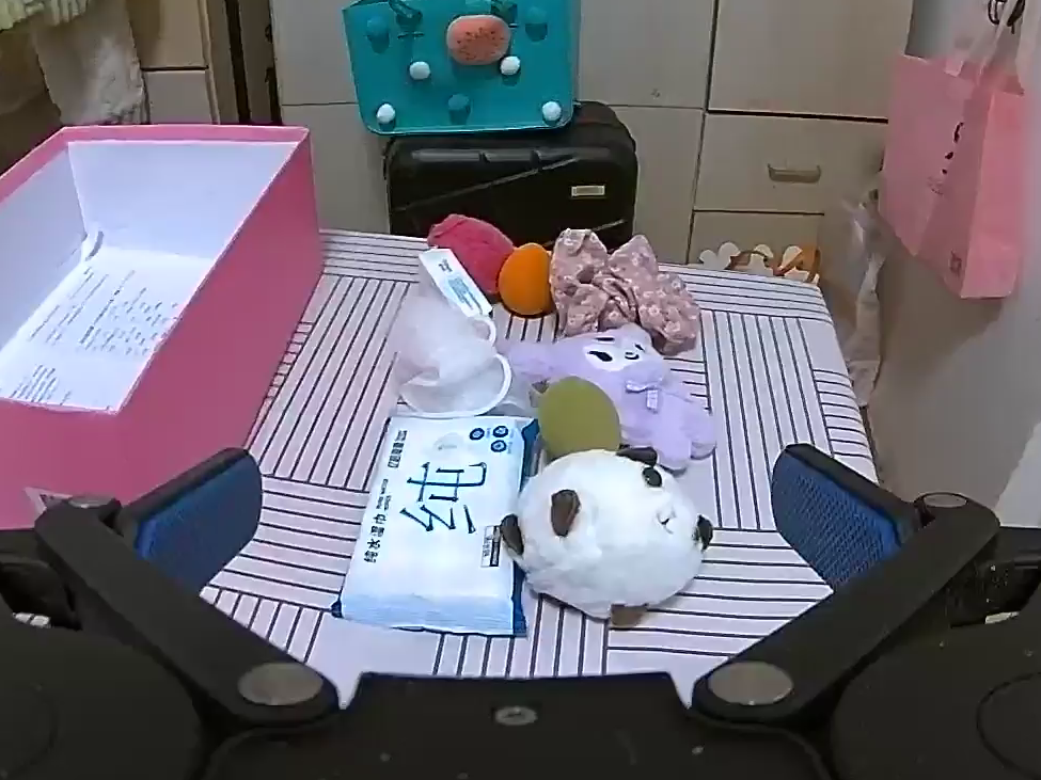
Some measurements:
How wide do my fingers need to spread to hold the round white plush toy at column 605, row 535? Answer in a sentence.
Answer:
To fit around the round white plush toy at column 605, row 535, the fingers should spread 7.2cm.
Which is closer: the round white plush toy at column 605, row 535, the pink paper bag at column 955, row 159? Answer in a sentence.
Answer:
Of the round white plush toy at column 605, row 535 and the pink paper bag at column 955, row 159, the lower depth value goes to the round white plush toy.
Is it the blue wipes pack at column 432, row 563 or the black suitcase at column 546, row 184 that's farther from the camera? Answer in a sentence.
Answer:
Of the blue wipes pack at column 432, row 563 and the black suitcase at column 546, row 184, the more remote from the camera is the black suitcase.
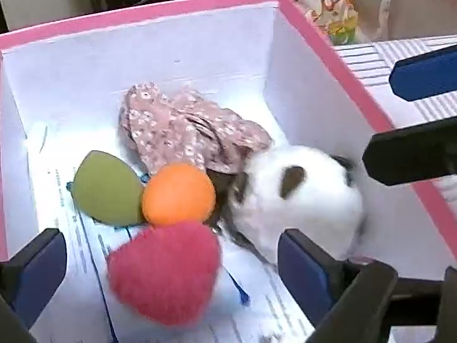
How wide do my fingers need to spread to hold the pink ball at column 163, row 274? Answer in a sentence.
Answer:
To fit around the pink ball at column 163, row 274, the fingers should spread 5.8cm.
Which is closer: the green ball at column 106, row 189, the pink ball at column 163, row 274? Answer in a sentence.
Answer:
Of the green ball at column 106, row 189 and the pink ball at column 163, row 274, the lower depth value goes to the pink ball.
